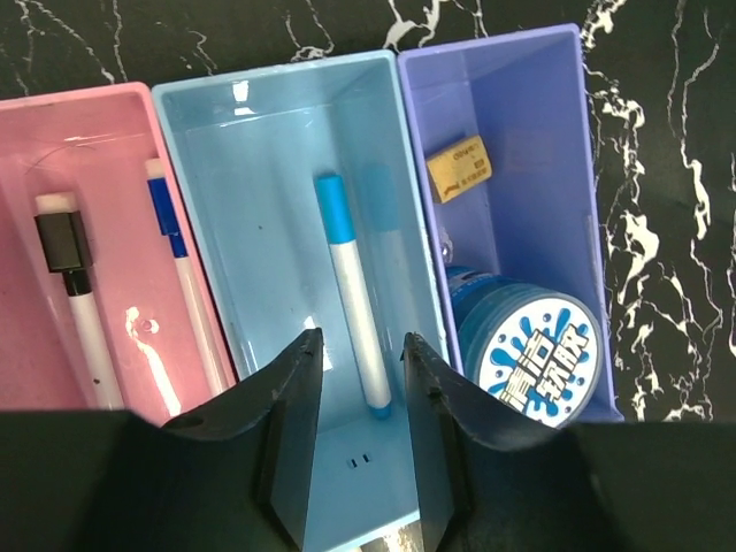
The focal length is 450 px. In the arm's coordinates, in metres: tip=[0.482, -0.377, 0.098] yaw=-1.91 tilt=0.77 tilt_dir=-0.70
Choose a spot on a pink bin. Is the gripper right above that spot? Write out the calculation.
Pink bin: pixel (85, 143)
Spot straight below the gripper: (316, 296)
Error right in the picture ≈ -0.094 m
Error up in the picture ≈ 0.067 m
Picture right, in the arm's axes = (cos(yaw), sin(yaw)) = (cos(-1.91), sin(-1.91)) = (-0.333, -0.943)
Picture up, in the arm's axes = (-sin(yaw), cos(yaw)) = (0.943, -0.333)
Move = error right × picture right + error up × picture up = -0.094 × (-0.333, -0.943) + 0.067 × (0.943, -0.333) = (0.094, 0.066) m
New position = tip + move = (0.482, -0.377) + (0.094, 0.066) = (0.576, -0.311) m
Distance to move = √(0.094² + 0.066²) = 0.115 m
Lined up (within 0.02 m)? 0.115 ≥ 0.02, so no
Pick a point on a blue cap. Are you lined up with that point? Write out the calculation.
Blue cap: pixel (330, 189)
Spot straight below the gripper: (316, 296)
Error right in the picture ≈ 0.005 m
Error up in the picture ≈ 0.051 m
Picture right, in the arm's axes = (cos(yaw), sin(yaw)) = (cos(-1.91), sin(-1.91)) = (-0.333, -0.943)
Picture up, in the arm's axes = (-sin(yaw), cos(yaw)) = (0.943, -0.333)
Move = error right × picture right + error up × picture up = 0.005 × (-0.333, -0.943) + 0.051 × (0.943, -0.333) = (0.046, -0.022) m
New position = tip + move = (0.482, -0.377) + (0.046, -0.022) = (0.528, -0.399) m
Distance to move = √(0.046² + (-0.022)²) = 0.051 m
Lined up (within 0.02 m)? 0.051 ≥ 0.02, so no
